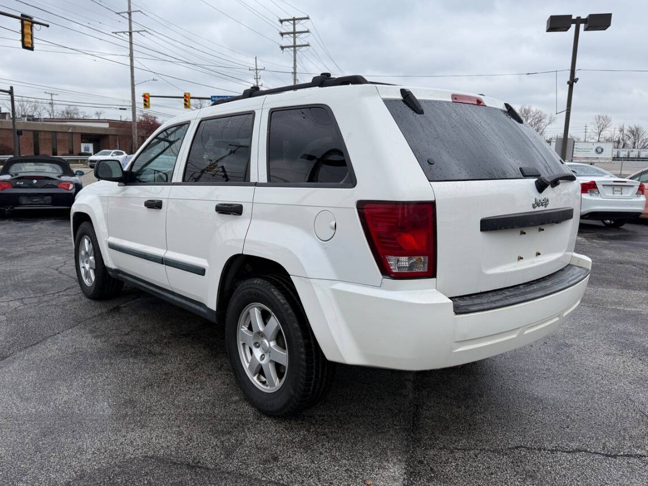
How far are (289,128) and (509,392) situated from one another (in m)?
2.23

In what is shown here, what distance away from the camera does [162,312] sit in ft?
16.3

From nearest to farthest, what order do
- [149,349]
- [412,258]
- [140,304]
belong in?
[412,258] < [149,349] < [140,304]

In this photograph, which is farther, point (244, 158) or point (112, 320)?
point (112, 320)

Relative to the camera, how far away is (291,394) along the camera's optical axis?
9.07 ft

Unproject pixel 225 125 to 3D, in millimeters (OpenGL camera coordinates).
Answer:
(-691, 823, -3478)

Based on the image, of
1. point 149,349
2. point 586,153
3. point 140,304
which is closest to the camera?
point 149,349

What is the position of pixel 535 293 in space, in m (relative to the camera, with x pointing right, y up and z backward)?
(1.17, -0.28, -2.80)

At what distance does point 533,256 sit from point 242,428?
194 centimetres

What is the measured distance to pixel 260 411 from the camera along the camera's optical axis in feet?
9.80

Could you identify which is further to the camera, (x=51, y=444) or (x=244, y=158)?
(x=244, y=158)

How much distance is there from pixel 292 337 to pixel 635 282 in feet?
18.4

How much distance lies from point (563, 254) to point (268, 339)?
6.31 feet

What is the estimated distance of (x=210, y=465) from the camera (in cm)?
254

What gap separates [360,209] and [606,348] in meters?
2.96

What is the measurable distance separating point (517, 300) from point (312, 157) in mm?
1327

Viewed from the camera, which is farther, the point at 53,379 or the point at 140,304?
the point at 140,304

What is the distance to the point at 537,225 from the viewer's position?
9.38 ft

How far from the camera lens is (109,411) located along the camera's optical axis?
304 cm

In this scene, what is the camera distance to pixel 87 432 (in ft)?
9.22

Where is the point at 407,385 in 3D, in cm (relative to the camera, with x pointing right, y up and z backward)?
(57, -97, -343)

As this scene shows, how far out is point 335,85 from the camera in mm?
2914

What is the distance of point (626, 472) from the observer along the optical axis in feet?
8.25
